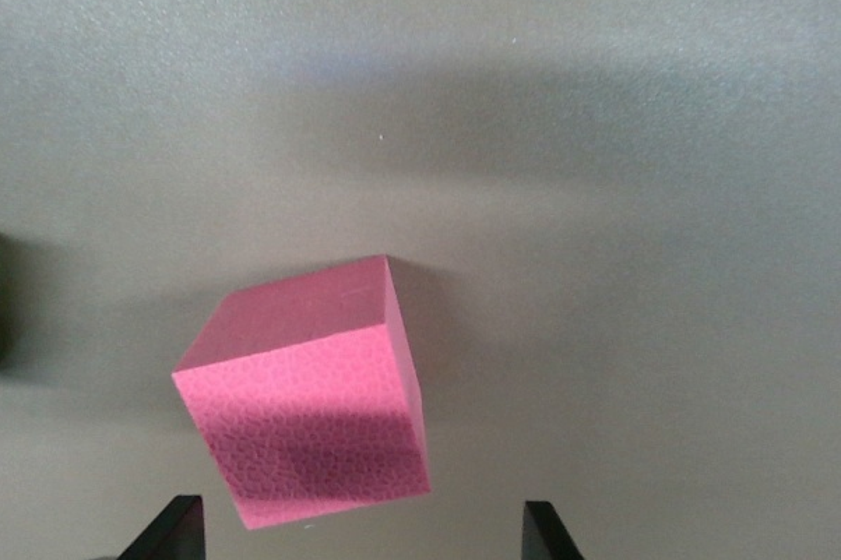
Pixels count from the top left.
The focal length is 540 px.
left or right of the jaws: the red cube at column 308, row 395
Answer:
left
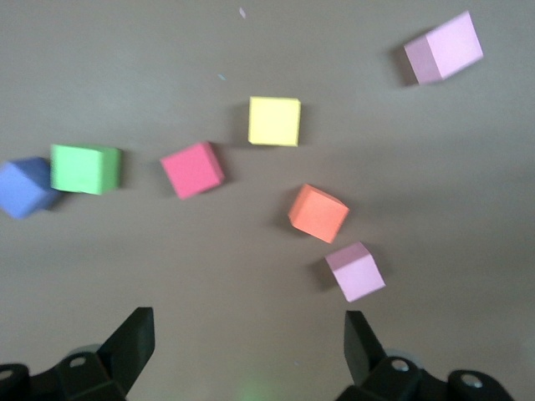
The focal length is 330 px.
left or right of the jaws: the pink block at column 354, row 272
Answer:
right
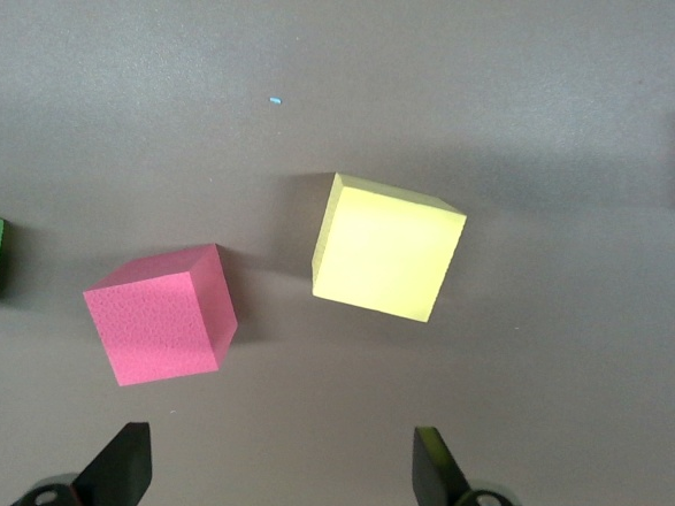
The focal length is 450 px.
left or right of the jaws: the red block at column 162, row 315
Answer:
left
